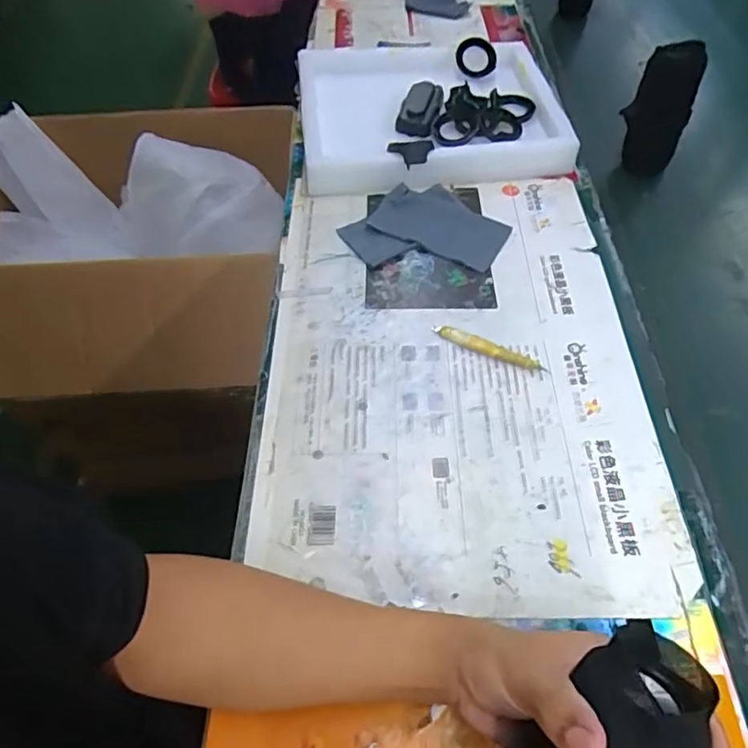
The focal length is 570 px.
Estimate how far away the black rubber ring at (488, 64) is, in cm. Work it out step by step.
Edges: (455, 58), (496, 58)
Physical size across the line of sight ≈ 6.3 cm
Size in pixels = 496 − 455 = 41 px
Distance = focal length × physical size / size in pixels = 570 × 6.3 / 41 = 87.6 cm
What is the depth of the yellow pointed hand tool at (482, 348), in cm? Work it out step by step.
Edges: (435, 328), (544, 369)
Physical size across the line of sight ≈ 12.1 cm
Size in pixels = √((544 − 435)² + (369 − 328)²) = 116 px
Distance = focal length × physical size / size in pixels = 570 × 12.1 / 116 = 59.5 cm
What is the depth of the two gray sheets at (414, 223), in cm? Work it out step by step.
Edges: (337, 229), (509, 235)
Physical size across the line of sight ≈ 20.7 cm
Size in pixels = √((509 − 337)² + (235 − 229)²) = 172 px
Distance = focal length × physical size / size in pixels = 570 × 20.7 / 172 = 68.6 cm
